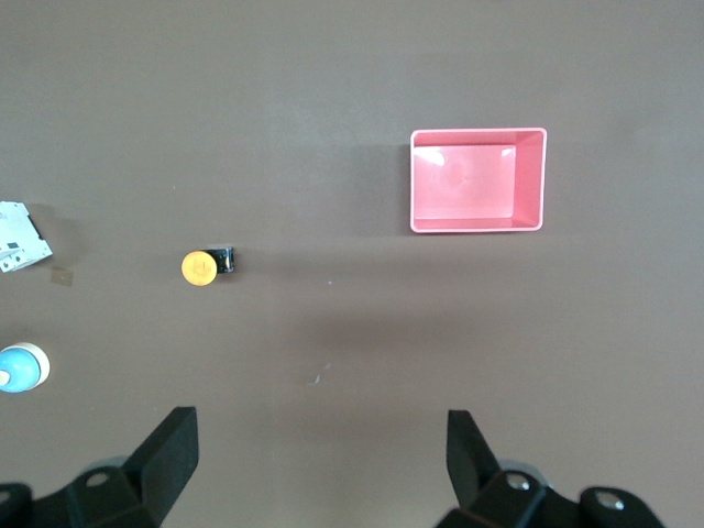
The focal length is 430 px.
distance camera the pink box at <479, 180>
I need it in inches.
about 20.6 in
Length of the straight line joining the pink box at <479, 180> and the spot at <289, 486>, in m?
about 0.493 m
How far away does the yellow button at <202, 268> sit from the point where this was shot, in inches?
about 18.6 in
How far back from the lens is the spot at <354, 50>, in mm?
about 502 mm
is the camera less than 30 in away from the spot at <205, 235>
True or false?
true
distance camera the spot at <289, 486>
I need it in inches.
about 23.7 in
